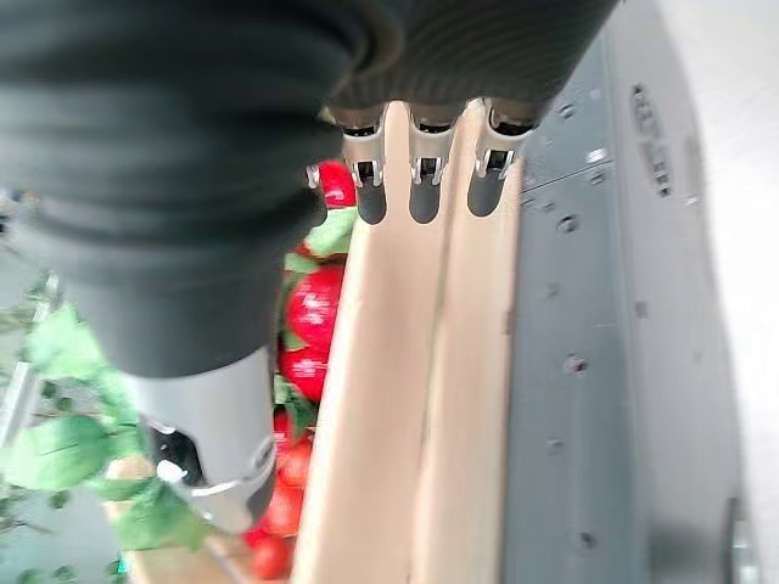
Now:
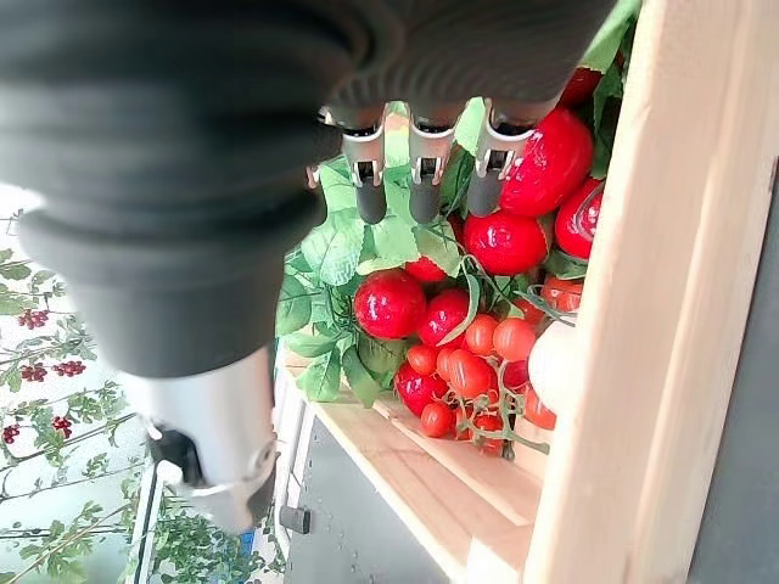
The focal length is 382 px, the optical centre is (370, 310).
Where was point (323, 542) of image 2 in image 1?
out of view
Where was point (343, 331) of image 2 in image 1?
hidden
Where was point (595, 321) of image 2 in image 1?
[322, 478]
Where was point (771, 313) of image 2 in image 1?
[515, 435]
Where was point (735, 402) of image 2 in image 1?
[502, 518]
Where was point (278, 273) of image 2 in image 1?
on the gripper
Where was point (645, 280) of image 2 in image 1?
[374, 431]
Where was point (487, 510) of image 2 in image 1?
out of view
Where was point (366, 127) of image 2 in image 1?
on the gripper
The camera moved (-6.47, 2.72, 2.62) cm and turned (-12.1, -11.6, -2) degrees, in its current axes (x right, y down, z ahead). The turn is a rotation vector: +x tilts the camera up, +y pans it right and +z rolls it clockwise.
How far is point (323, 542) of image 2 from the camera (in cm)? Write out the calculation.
Match in image 1: out of view, so can't triangulate
Depth by eye ~ 56.7 cm
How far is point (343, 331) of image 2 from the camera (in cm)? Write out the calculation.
Match in image 1: hidden, so can't triangulate
Depth by eye ~ 29.4 cm
